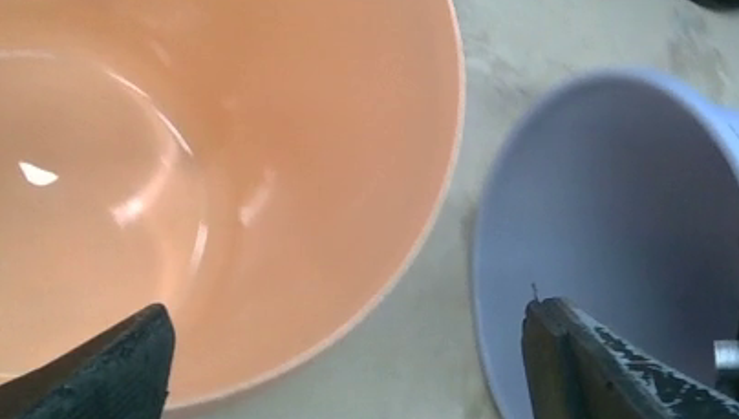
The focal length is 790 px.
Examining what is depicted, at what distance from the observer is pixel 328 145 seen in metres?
0.345

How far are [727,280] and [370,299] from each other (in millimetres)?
319

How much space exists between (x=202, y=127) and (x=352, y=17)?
0.626 ft

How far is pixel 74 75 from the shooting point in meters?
0.464

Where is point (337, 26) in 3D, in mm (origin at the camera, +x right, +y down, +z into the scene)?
(-13, -77, 327)

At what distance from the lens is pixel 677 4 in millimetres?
744

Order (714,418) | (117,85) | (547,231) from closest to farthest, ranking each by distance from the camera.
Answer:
(714,418) < (117,85) < (547,231)

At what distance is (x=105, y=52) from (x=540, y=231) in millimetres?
301

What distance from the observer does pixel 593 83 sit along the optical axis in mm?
437

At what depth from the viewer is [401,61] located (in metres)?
0.298

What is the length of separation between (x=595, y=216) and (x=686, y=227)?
0.197 ft

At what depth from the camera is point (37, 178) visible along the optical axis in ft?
1.447

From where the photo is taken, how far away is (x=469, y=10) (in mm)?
618

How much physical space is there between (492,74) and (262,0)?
0.959 ft

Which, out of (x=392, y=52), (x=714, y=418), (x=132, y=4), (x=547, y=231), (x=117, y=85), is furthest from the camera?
(x=547, y=231)

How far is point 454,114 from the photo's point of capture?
27.2 centimetres

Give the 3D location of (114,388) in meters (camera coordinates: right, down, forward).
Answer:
(-0.038, 0.026, 0.118)

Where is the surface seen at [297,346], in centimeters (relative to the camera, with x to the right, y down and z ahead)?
(-2.2, 4.2, 24.8)

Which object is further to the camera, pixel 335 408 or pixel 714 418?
pixel 335 408

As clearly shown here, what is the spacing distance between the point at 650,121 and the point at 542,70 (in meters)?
0.208

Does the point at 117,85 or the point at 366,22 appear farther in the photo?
the point at 117,85

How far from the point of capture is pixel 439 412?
0.516 metres

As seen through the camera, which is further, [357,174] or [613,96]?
[613,96]
